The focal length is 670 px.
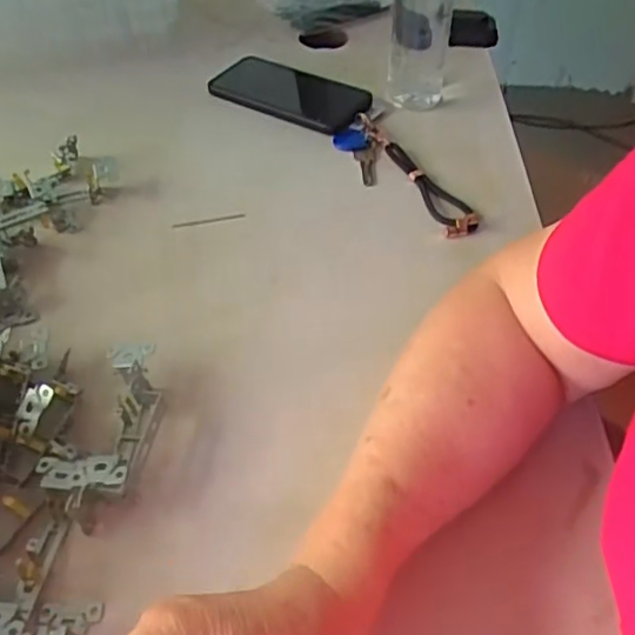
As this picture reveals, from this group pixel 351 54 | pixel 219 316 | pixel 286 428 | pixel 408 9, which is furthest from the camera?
pixel 351 54

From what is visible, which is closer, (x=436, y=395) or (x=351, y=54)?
(x=436, y=395)

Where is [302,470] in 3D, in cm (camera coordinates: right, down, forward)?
(-0.9, 9.3, 40.5)

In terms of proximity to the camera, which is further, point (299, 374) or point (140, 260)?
point (140, 260)

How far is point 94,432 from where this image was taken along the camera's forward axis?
1.453 feet

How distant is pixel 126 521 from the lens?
1.279 ft

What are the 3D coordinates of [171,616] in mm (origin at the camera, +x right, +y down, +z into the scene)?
(-58, 119, 266)

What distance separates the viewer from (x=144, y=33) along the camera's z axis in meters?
0.753

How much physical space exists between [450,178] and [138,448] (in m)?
0.385

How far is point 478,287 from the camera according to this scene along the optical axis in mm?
407

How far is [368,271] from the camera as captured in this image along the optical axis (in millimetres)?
539

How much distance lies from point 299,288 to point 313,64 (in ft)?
1.381

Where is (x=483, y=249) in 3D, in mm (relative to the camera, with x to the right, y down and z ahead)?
(138, -56, 554)

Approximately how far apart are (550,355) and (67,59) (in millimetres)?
621

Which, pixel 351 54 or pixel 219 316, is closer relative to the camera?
pixel 219 316

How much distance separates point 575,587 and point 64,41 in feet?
2.324

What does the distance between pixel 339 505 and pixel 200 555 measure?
10.0cm

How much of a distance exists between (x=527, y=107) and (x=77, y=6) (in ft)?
6.057

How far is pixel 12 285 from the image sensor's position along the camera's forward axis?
1.613 feet

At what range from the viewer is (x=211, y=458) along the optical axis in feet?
1.360

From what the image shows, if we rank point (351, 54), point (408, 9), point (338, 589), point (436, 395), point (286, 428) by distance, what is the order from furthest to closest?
point (351, 54) → point (408, 9) → point (286, 428) → point (436, 395) → point (338, 589)

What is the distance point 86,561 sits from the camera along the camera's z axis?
0.377 m

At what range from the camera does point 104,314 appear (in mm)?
493
